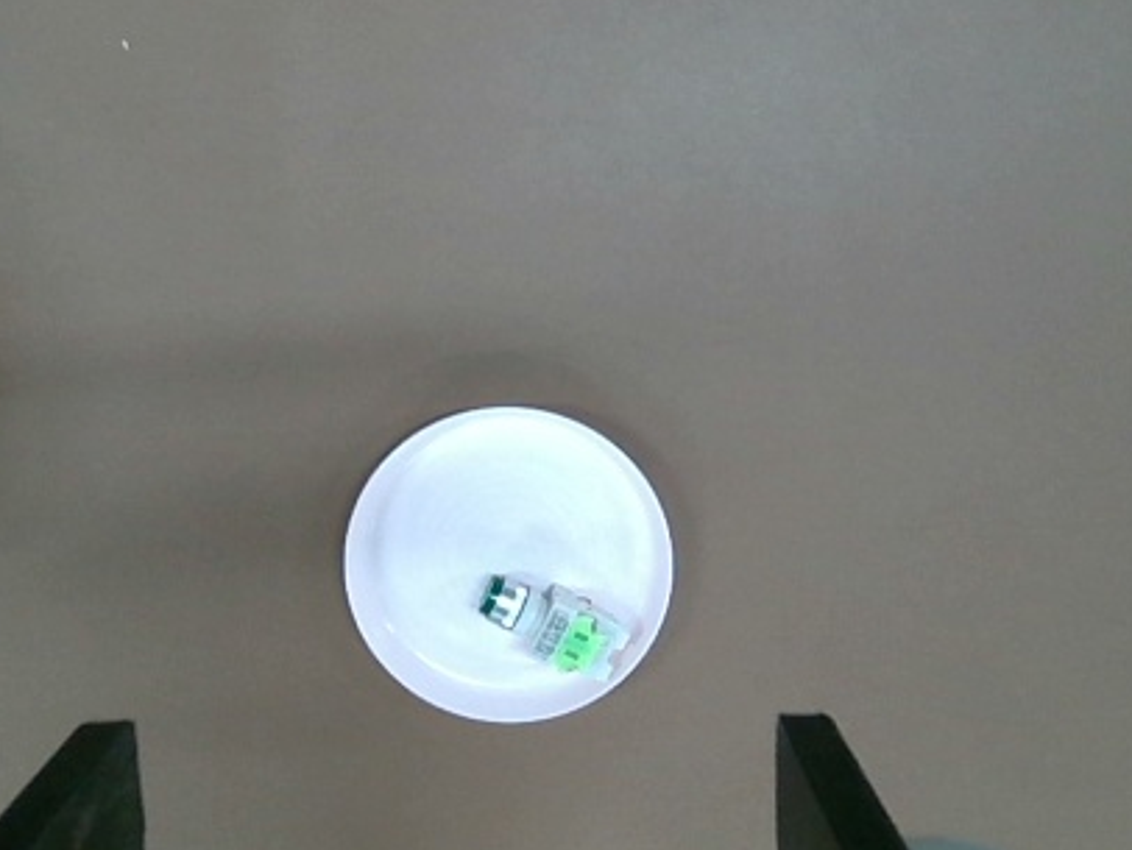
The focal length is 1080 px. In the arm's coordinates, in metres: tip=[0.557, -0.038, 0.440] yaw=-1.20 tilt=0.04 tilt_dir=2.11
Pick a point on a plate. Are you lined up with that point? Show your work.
Plate: pixel (514, 491)
Going straight down, the gripper lands at: (536, 354)
Error right in the picture ≈ -0.014 m
Error up in the picture ≈ -0.076 m
Picture right, in the arm's axes = (cos(yaw), sin(yaw)) = (cos(-1.20), sin(-1.20)) = (0.362, -0.932)
Picture up, in the arm's axes = (-sin(yaw), cos(yaw)) = (0.932, 0.362)
Move = error right · picture right + error up · picture up = -0.014 · (0.362, -0.932) + (-0.076) · (0.932, 0.362) = (-0.076, -0.014) m
New position = tip + move = (0.557, -0.038) + (-0.076, -0.014) = (0.481, -0.052) m
Distance to move = √((-0.076)² + (-0.014)²) = 0.077 m
Lined up (within 0.02 m)? 0.077 ≥ 0.02, so no
